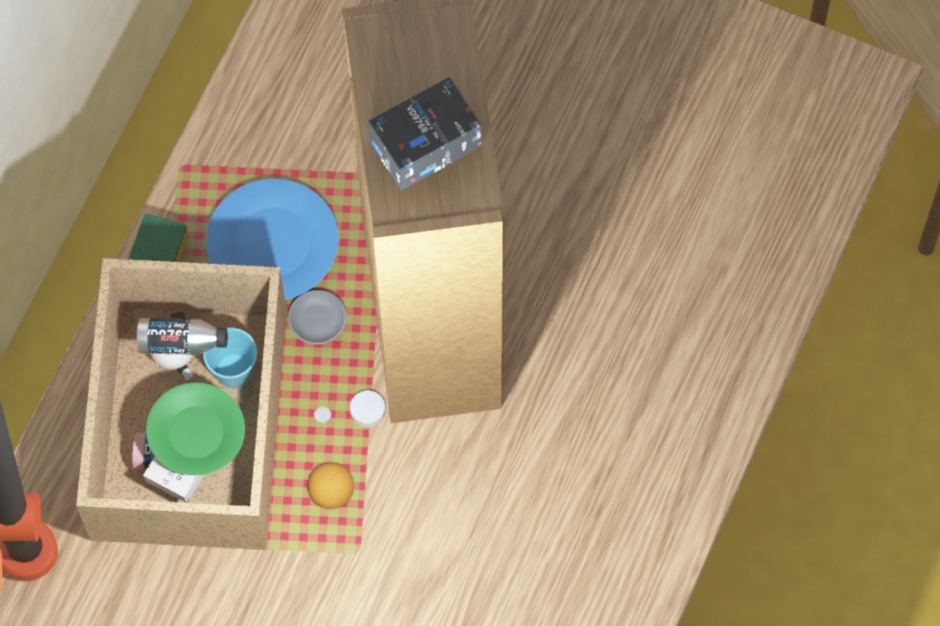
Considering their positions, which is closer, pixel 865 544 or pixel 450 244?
pixel 450 244

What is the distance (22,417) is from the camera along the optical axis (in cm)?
547.2

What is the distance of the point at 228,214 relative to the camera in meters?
4.93

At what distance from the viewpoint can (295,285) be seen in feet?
16.04

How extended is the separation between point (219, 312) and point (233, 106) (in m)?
0.34

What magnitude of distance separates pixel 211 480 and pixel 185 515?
0.588ft

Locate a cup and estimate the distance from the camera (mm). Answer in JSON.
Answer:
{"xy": [233, 359], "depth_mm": 4852}

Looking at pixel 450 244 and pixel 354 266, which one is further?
pixel 354 266

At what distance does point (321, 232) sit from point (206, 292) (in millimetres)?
222

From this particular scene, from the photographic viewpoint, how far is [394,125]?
4.12 m

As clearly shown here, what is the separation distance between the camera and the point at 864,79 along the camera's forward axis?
5.02 m

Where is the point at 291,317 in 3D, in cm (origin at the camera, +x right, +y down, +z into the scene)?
(-26.9, 0.7, 486.8)

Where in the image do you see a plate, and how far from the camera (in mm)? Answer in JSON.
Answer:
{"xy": [275, 232], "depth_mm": 4929}

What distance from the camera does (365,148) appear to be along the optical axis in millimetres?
4187

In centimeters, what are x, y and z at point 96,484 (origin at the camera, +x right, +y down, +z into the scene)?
(-54.2, 25.0, 470.1)

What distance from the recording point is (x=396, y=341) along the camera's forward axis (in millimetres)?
4503

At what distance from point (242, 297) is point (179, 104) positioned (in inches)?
37.09

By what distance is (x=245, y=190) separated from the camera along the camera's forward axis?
4.94 m

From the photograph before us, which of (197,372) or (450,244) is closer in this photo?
(450,244)
